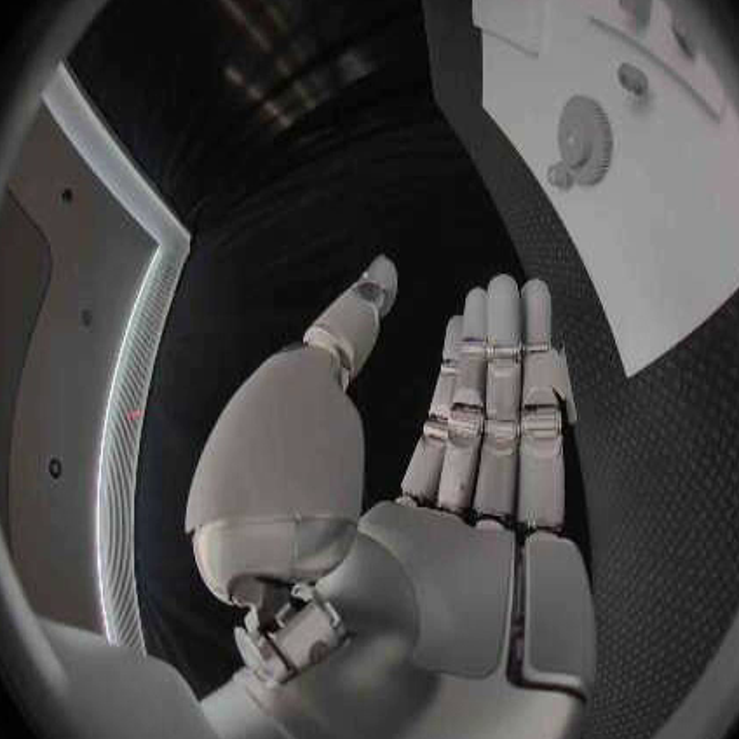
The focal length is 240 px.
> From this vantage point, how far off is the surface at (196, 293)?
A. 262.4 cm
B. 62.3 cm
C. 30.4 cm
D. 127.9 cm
D.
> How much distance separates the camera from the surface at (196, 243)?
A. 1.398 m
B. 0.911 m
A.
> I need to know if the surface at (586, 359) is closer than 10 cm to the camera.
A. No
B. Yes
A.
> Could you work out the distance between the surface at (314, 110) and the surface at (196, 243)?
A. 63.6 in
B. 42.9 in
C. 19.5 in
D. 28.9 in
B.
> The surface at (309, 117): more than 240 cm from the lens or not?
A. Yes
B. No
B.
